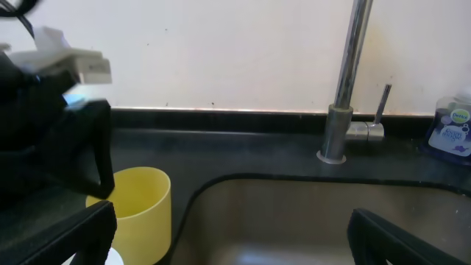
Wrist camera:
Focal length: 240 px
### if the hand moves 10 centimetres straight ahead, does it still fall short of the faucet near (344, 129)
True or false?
true

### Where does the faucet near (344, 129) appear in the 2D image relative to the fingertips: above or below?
above

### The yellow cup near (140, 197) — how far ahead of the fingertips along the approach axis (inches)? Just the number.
5.0

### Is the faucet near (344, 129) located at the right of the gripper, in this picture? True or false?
true

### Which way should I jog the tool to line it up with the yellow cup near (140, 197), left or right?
left

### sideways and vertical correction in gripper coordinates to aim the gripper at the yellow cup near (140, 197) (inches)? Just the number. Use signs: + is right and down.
(-4.2, 4.5)

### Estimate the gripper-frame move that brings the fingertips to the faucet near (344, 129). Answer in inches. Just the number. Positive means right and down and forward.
(6.6, 3.9, 10.5)

